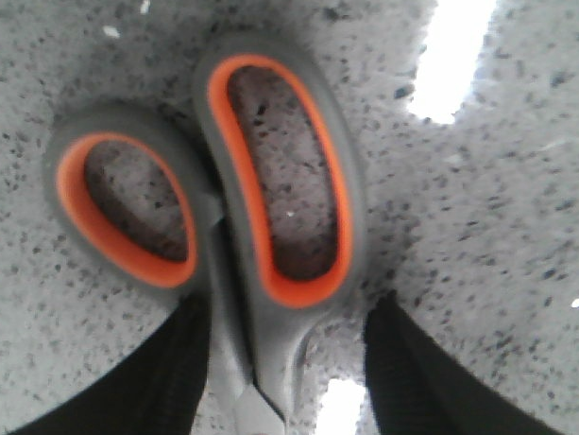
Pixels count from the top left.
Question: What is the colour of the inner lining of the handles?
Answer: Orange

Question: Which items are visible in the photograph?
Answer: Scissors, a speckled surface and dark gripper fingers

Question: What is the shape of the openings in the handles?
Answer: Rounded and elongated

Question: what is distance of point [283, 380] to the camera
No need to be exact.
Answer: Depth: 13 cm.

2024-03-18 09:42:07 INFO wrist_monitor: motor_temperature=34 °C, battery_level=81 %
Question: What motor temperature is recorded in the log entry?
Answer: The recorded motor temperature is 34 °C.

